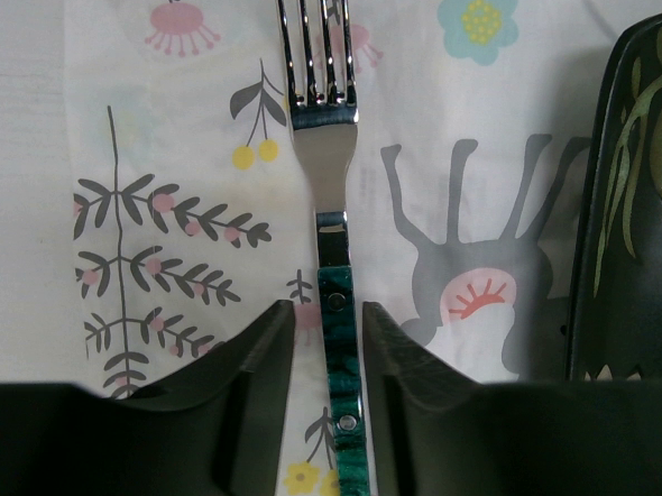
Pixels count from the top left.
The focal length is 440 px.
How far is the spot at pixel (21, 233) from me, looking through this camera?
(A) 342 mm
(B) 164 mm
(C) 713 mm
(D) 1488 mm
(B) 164 mm

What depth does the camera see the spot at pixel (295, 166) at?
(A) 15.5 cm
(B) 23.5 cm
(A) 15.5 cm

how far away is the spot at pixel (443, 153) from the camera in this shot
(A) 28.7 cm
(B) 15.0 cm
(B) 15.0 cm

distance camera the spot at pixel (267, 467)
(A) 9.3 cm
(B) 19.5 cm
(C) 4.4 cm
(A) 9.3 cm

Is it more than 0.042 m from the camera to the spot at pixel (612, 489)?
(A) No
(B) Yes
(A) No

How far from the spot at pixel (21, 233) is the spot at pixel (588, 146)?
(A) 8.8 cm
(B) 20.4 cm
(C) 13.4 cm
(B) 20.4 cm

